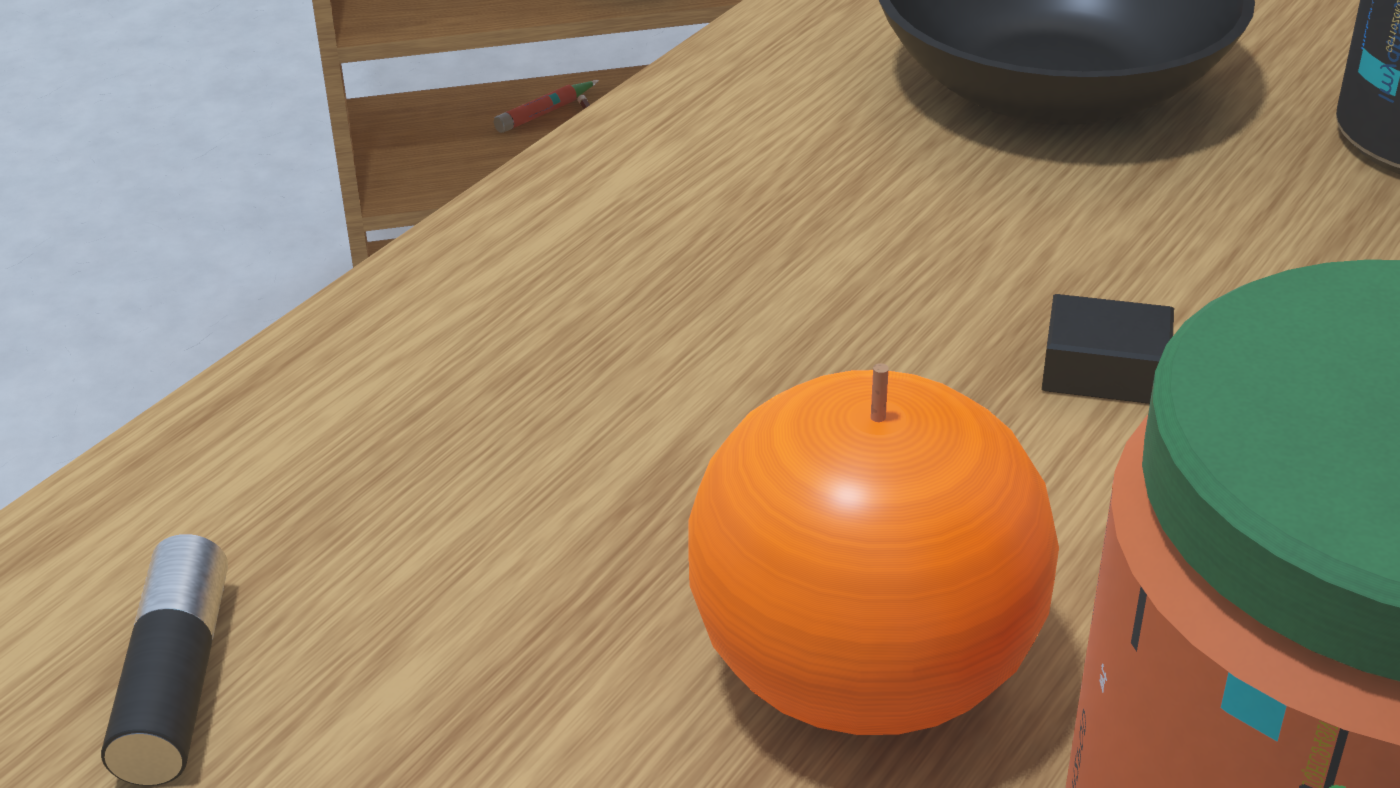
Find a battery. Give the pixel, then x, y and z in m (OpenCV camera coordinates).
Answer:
[166,662], at (-0.093, 0.047, 0.329)

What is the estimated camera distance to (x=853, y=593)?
295 mm

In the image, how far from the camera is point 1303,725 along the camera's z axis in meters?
0.23

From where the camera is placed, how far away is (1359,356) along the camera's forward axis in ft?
0.81

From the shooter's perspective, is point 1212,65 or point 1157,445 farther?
point 1212,65

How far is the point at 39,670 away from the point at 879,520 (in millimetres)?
162

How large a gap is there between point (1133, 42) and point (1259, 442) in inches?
12.46

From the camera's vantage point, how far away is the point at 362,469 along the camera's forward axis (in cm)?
39.1

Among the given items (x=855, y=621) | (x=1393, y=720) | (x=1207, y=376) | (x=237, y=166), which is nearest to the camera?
(x=1393, y=720)

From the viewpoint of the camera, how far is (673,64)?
53.2 centimetres

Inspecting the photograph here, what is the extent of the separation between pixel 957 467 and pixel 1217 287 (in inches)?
6.43

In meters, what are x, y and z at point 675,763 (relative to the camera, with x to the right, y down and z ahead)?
(-0.004, 0.064, 0.327)

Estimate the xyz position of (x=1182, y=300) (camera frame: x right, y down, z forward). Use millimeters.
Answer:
(112, -22, 436)

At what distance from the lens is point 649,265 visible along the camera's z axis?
451 mm

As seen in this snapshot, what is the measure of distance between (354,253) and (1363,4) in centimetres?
144.9

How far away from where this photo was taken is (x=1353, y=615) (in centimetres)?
21.7

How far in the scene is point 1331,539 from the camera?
21.9 centimetres
